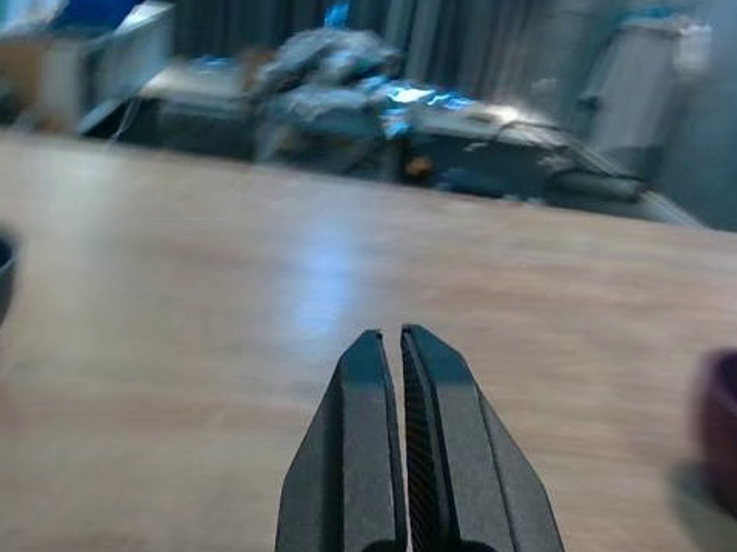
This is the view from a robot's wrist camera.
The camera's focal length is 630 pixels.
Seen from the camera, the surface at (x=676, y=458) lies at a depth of 372 millimeters.
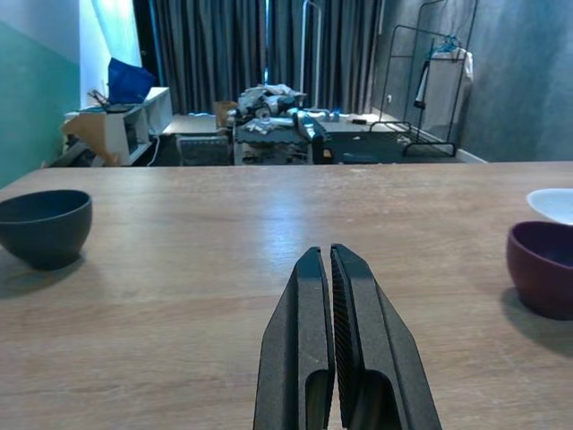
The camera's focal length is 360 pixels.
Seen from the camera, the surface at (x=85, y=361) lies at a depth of 271 millimeters.
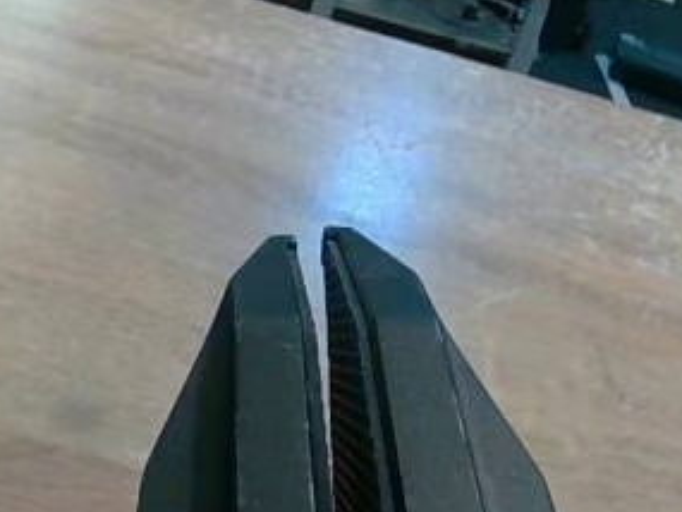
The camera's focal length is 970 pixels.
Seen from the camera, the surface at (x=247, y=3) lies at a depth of 616 millimeters.
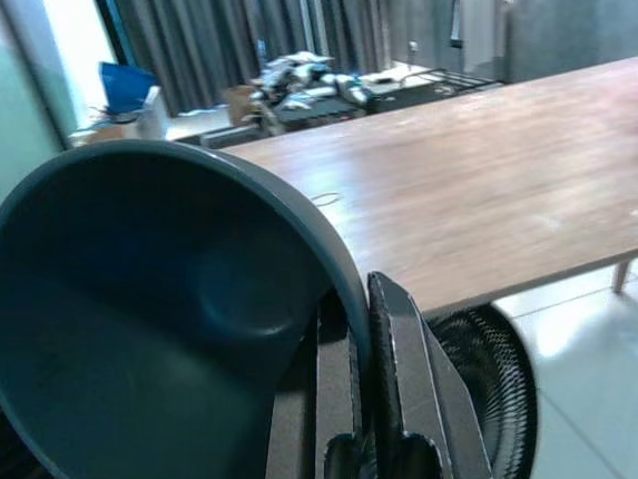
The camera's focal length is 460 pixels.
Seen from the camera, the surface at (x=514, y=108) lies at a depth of 847 millimeters.
